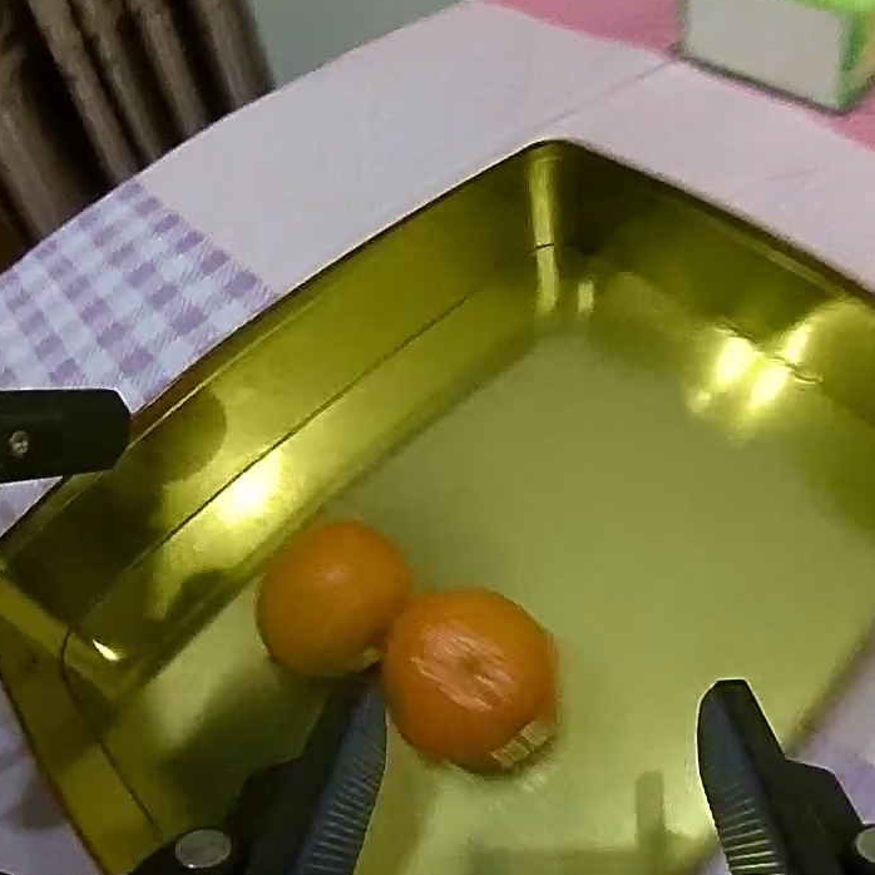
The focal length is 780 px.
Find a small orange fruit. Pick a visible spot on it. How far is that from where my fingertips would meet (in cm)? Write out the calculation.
Where the fingertips would meet: pixel (545, 717), depth ≈ 12.9 cm
Small orange fruit: pixel (331, 592), depth ≈ 17.8 cm
Forward = object depth − fingertip depth = 17.8 − 12.9 = 4.9 cm
Right of the fingertips ≈ -5.0 cm
Down from the fingertips ≈ -1.6 cm
Total distance = √(forward² + right² + down²) = √(4.9² + (-5.0)² + (-1.6)²) = 7.2 cm
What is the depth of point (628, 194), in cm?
23.7
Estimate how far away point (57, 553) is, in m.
0.188
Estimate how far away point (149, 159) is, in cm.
92.2
